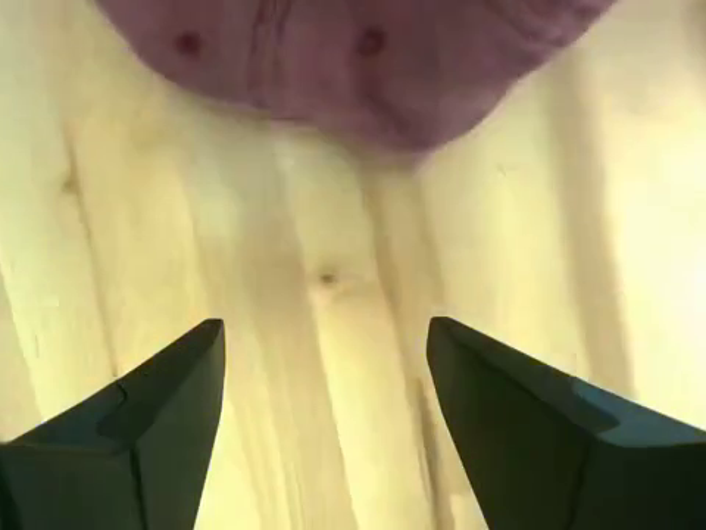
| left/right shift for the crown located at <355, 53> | right 0.6 in |
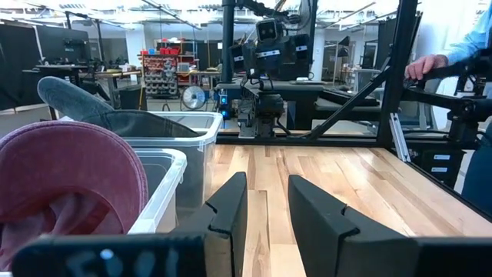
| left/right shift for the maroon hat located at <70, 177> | left 7.0 in |
